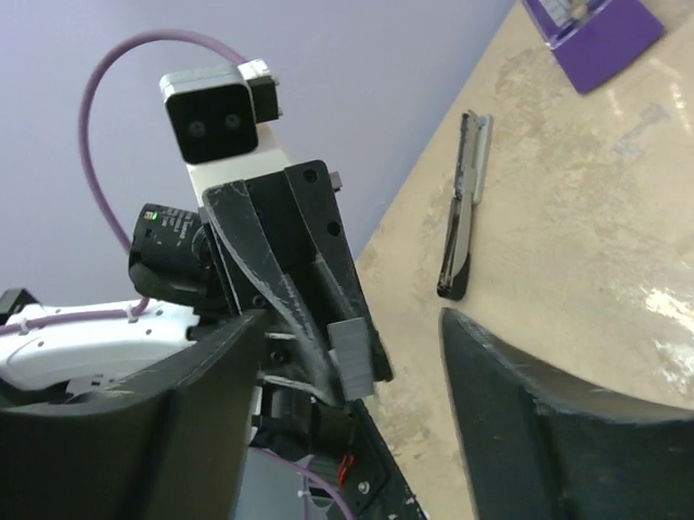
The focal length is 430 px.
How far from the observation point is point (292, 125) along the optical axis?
26.34 inches

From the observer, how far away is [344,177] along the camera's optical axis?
0.73 m

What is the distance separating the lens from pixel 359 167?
0.73 metres

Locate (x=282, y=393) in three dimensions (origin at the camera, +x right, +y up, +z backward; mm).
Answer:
(-86, -149, -498)

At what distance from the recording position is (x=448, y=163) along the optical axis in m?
0.65

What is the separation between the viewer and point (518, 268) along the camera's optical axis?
0.46 m

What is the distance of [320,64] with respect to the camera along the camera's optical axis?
64.8 cm

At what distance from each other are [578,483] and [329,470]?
1.804 ft

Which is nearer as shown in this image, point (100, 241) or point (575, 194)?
point (575, 194)

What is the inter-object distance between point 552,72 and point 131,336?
56.8 cm

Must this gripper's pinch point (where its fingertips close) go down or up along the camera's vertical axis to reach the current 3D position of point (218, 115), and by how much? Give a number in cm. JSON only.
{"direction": "up", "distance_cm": 9.5}

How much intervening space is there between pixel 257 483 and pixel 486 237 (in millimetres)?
556

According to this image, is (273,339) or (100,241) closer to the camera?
(273,339)

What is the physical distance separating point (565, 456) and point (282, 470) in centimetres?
70.1

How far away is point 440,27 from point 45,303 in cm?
76.9

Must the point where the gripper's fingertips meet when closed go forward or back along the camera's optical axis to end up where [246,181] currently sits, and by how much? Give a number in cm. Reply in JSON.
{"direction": "forward", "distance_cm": 7.1}

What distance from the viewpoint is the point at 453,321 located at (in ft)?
0.43

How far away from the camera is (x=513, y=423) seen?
82mm

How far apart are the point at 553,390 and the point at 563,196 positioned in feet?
1.42

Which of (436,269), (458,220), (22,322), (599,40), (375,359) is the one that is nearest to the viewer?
(375,359)

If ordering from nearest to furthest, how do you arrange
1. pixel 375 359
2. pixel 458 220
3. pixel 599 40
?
pixel 375 359, pixel 599 40, pixel 458 220

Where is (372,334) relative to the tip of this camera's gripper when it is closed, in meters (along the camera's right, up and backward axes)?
(0.008, -0.009, -0.024)

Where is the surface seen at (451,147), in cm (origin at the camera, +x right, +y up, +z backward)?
(14.9, 18.4, -66.1)

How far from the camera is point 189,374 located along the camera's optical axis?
8.7cm

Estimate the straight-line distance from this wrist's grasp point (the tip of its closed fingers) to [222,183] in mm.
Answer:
122

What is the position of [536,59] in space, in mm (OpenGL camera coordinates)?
(248, 285, -580)

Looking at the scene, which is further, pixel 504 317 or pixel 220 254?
pixel 504 317
